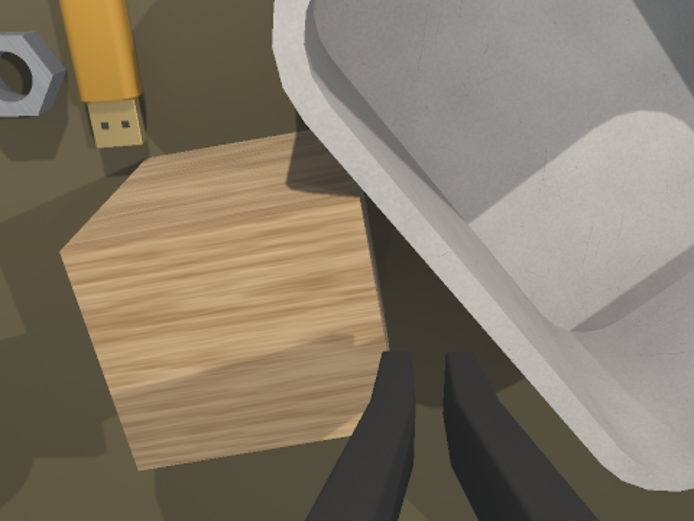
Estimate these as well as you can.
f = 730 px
the surface at x=103, y=122 to the surface at x=380, y=513 depth separation - 9.6 centimetres.
the plug at pixel x=106, y=68 camera depth - 18.0 centimetres.
further back: the block at pixel x=233, y=300 or the bin at pixel x=605, y=200 - The bin.
the surface at x=288, y=332 observed depth - 14.3 centimetres.
the surface at x=420, y=369 z distance from camera - 22.6 centimetres.
